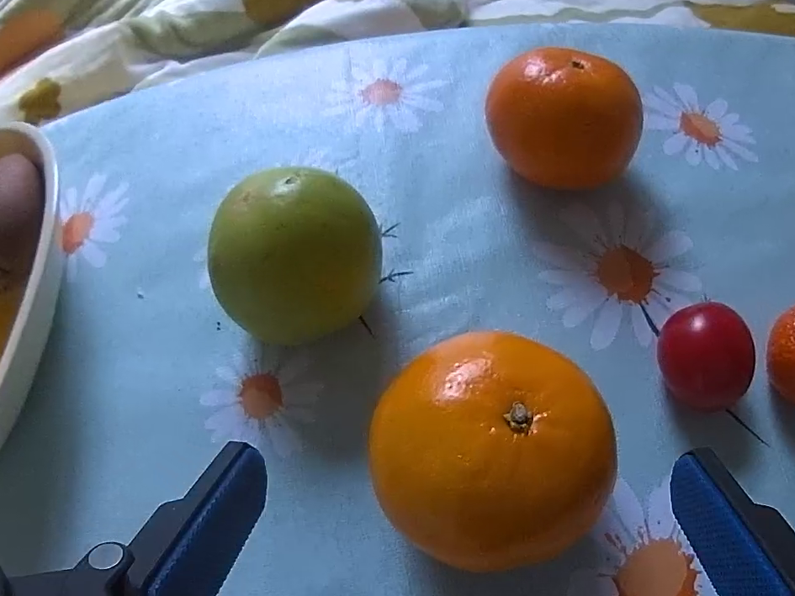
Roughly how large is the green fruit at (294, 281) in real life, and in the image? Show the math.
Real span ~ 5.0 cm
Edges: (294, 167), (294, 344)
Apparent span = 344 - 167 = 177 px
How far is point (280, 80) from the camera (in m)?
0.220
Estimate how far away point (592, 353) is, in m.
0.162
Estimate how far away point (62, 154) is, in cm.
19.9
